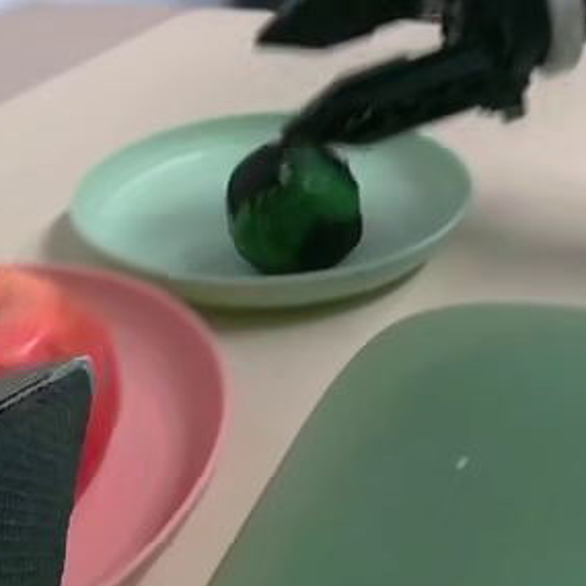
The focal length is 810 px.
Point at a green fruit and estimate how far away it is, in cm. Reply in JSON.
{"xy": [293, 194], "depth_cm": 32.5}
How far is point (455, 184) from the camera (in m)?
0.39
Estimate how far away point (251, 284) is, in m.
0.32
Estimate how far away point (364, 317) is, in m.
0.33
